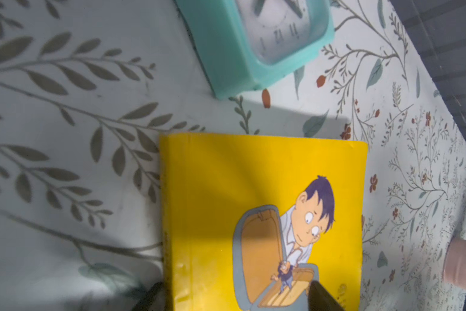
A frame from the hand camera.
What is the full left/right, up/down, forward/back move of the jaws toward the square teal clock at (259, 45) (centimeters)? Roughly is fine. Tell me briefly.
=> I'd say 1 centimeter right, 10 centimeters up and 3 centimeters forward.
